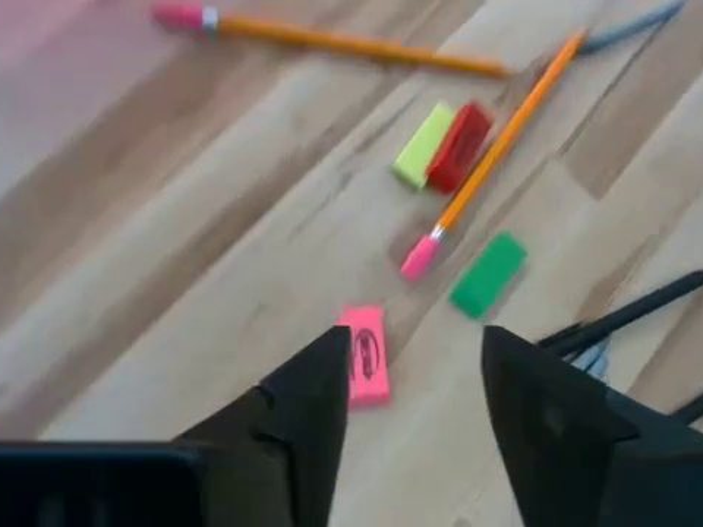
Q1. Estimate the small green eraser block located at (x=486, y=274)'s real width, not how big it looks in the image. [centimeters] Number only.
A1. 2.2

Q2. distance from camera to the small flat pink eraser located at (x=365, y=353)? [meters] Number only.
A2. 0.241

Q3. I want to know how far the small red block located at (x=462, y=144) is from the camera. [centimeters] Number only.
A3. 25.6

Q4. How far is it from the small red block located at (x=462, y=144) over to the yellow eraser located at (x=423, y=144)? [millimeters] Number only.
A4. 21

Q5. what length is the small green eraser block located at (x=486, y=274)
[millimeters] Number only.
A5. 52

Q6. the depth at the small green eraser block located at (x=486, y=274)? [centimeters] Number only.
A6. 26.1

